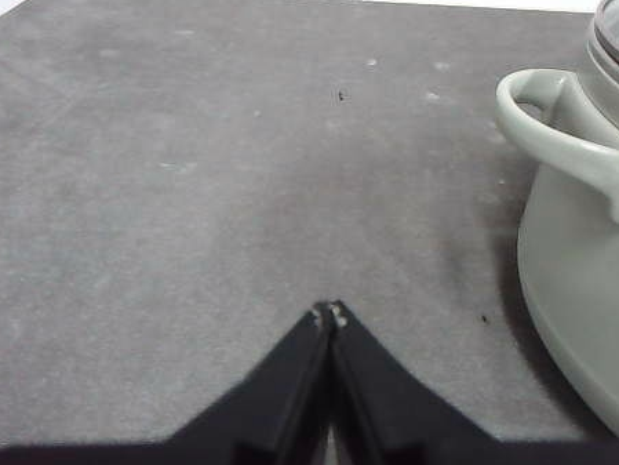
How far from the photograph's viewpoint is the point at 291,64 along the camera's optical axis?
0.555m

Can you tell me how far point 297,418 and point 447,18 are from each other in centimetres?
66.6

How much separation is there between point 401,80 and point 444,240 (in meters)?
0.228

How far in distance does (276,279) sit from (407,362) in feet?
0.264

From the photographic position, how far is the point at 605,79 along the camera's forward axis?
0.699ft

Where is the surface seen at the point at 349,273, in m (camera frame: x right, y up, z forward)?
(0.021, -0.022, 0.328)

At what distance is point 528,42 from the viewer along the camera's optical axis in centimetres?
62.7

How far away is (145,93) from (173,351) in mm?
277

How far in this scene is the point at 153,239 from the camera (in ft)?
1.134

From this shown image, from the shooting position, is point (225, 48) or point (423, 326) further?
point (225, 48)

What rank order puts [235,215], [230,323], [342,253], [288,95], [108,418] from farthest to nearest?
[288,95] > [235,215] > [342,253] > [230,323] > [108,418]

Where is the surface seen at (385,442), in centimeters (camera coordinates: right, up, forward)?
(0.9, -2.5, 7.8)

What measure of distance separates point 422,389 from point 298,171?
321 millimetres

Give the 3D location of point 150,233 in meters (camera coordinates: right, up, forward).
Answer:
(-0.088, -0.001, 0.350)

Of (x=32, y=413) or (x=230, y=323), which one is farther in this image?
(x=230, y=323)

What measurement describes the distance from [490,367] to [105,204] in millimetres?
232

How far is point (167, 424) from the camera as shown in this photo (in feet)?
0.830

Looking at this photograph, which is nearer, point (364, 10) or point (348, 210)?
point (348, 210)

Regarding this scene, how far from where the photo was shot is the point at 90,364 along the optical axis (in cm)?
27.5

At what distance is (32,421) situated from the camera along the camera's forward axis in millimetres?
252

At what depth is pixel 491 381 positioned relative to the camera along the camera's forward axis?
10.83 inches

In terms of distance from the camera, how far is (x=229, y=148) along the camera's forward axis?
0.430 meters

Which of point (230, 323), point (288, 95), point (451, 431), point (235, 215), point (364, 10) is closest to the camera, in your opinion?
point (451, 431)
